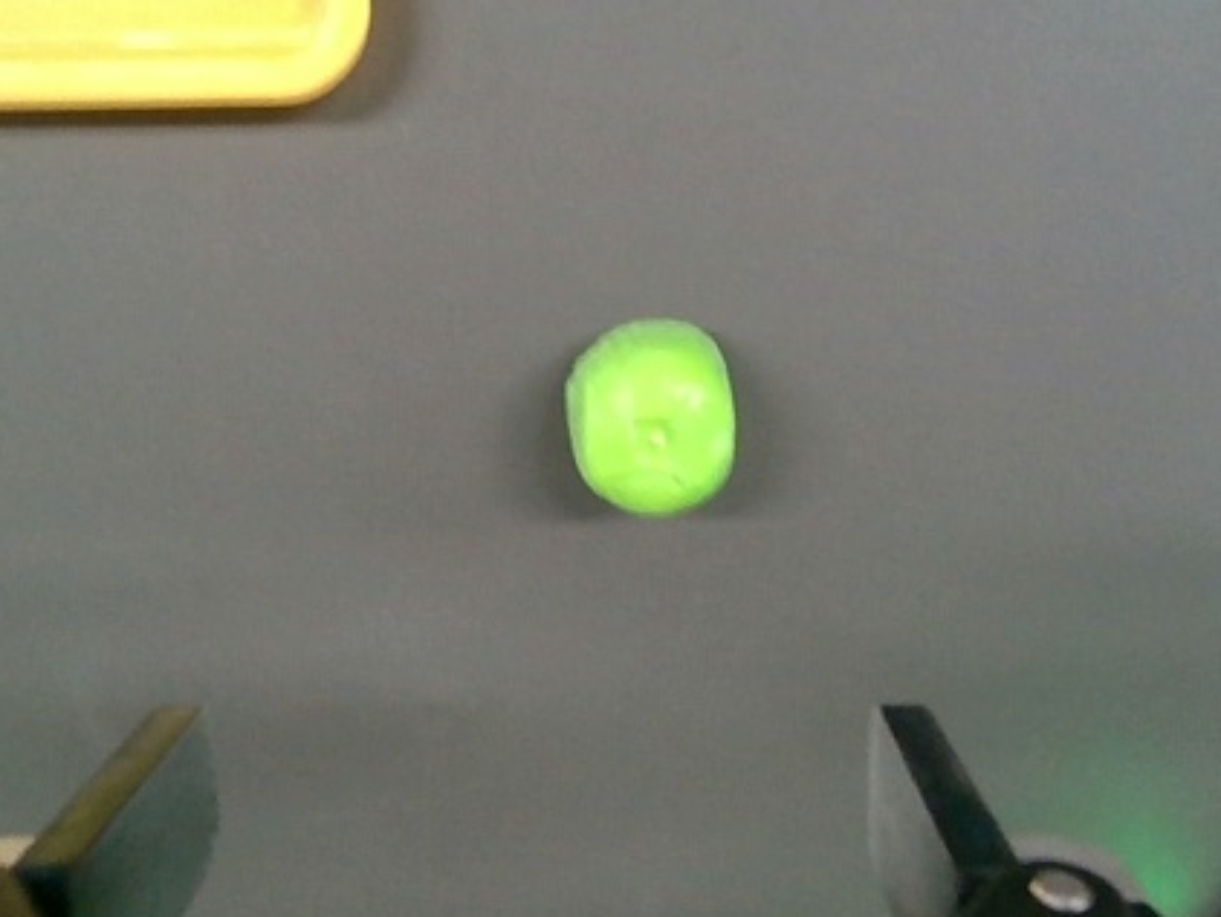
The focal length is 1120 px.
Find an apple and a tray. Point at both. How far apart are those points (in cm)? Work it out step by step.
Apple: pixel (655, 418), depth ≈ 41.4 cm
Tray: pixel (328, 1), depth ≈ 42.7 cm
Offset across the image ≈ 20.1 cm
Depth offset = 42.7 − 41.4 = 1.3 cm
Distance = √(offset across the image² + depth offset²) = √(20.1² + 1.3²) = 20.1 cm
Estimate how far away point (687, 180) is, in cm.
46.6
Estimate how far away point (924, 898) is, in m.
0.123
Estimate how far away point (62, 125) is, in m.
0.457
